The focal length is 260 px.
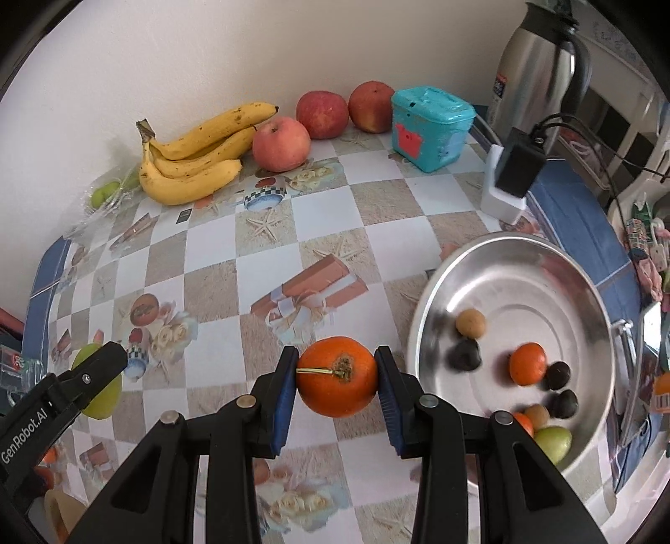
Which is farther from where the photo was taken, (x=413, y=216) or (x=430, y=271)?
(x=413, y=216)

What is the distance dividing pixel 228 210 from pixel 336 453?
0.904ft

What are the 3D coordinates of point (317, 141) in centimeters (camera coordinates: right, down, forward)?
(-2.3, -20.6, 32.0)

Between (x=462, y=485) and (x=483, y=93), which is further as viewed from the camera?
(x=483, y=93)

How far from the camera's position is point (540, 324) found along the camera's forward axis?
0.618ft

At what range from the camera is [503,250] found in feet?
0.65

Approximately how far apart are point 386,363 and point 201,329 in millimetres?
192

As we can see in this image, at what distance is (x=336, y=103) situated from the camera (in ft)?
0.91

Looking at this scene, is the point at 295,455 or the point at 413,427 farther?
the point at 295,455

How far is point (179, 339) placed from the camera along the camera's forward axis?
0.725ft

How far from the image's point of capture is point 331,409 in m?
0.10

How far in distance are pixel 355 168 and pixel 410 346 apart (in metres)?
0.22

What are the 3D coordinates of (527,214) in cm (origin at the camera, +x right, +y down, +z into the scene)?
(23.7, -8.9, 24.0)

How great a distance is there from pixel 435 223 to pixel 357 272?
0.10 meters

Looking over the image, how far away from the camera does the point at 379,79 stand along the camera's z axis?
12.23 inches

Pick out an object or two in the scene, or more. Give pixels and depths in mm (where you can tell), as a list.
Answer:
- black charger [519,167]: 182 mm
- turquoise box [431,125]: 213 mm
- metal plate [557,267]
- steel thermos [534,62]
- orange tangerine [337,376]: 98 mm

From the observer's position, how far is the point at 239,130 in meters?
0.29

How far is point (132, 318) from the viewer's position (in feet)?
0.78
